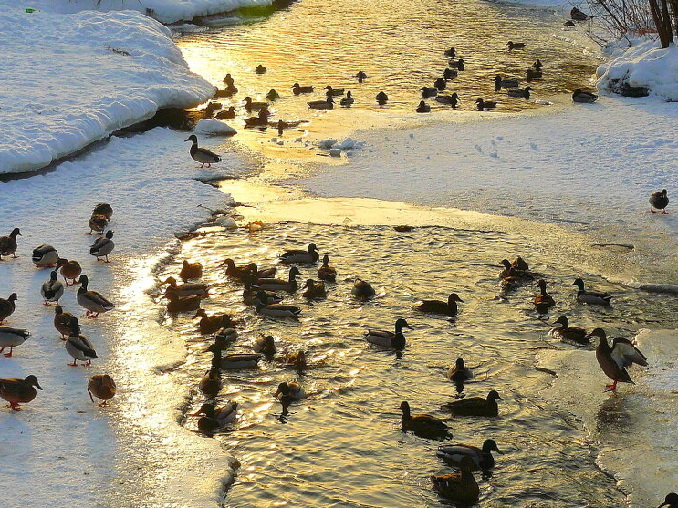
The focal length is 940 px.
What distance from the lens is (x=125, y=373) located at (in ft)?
27.5

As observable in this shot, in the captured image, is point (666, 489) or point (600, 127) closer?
point (666, 489)

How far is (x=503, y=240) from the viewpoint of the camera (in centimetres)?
1175

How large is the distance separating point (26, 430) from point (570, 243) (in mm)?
7017

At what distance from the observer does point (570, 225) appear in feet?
40.2

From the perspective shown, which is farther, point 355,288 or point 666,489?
point 355,288

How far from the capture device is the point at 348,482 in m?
7.00

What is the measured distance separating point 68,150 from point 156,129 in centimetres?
222

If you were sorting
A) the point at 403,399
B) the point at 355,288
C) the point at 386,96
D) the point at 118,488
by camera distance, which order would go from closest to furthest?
the point at 118,488
the point at 403,399
the point at 355,288
the point at 386,96

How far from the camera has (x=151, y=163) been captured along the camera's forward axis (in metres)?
14.3

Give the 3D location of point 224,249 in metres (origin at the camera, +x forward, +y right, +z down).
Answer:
(11.32, -1.40, -0.06)

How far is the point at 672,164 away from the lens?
14.3 m

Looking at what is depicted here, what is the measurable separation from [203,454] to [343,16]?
21.5m

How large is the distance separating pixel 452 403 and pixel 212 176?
6.96 meters

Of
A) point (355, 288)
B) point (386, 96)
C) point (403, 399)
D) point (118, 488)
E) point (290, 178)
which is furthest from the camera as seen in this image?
point (386, 96)

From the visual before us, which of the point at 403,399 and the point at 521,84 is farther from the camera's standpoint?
the point at 521,84

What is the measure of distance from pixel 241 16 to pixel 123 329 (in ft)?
64.9

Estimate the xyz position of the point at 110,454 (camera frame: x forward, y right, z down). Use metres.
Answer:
(7.15, -1.75, 1.54)

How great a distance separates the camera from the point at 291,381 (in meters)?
8.36

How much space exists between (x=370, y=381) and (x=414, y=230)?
3861 mm

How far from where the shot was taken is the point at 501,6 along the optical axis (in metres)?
29.5

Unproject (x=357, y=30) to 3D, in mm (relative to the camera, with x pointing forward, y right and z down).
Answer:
(25120, 487, -6011)

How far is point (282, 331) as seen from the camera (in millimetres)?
9334
